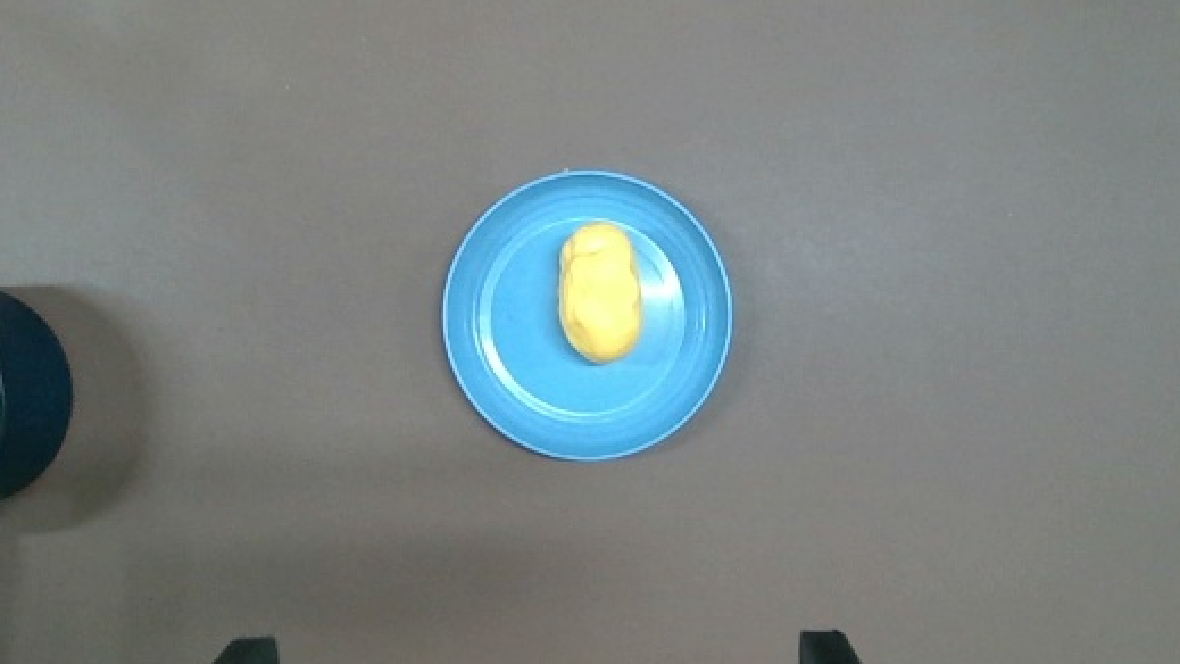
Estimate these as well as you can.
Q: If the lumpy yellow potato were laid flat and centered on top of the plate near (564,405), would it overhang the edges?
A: no
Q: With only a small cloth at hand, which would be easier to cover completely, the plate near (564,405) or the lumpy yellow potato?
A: the lumpy yellow potato
